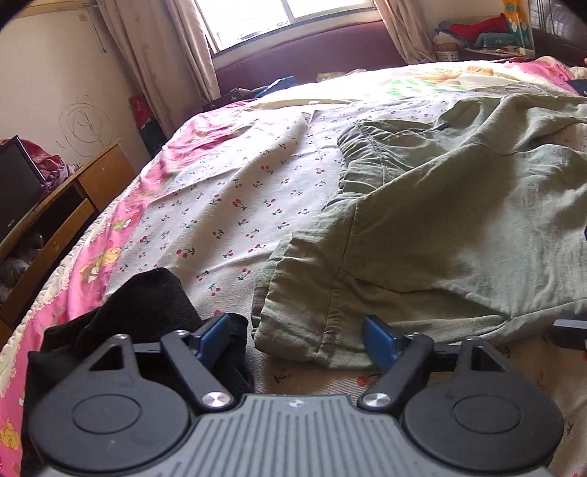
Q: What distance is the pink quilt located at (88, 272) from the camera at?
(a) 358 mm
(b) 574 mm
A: a
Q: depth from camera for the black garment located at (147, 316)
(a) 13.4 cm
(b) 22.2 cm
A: a
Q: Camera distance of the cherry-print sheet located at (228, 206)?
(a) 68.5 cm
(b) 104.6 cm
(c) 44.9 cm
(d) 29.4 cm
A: d
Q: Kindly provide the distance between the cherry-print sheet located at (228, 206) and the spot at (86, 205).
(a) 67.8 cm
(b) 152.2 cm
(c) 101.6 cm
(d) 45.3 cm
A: c
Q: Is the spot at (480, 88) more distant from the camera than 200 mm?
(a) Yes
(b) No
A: a
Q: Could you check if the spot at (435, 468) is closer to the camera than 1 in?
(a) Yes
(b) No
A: b
